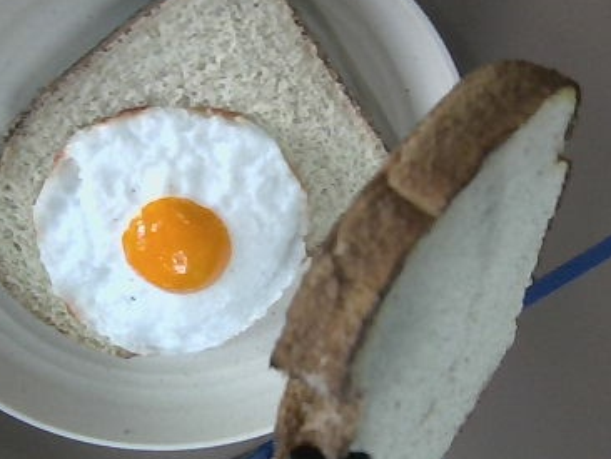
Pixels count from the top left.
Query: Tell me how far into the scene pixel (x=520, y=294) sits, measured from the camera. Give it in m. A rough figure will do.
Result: 0.19 m
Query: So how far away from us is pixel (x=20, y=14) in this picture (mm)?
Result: 227 mm
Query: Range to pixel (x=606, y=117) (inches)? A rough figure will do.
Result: 12 in
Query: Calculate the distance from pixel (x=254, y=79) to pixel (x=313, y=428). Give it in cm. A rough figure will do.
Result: 13 cm
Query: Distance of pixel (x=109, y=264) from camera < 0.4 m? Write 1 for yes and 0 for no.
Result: 1
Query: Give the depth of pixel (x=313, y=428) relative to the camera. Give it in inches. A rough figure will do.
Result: 6 in
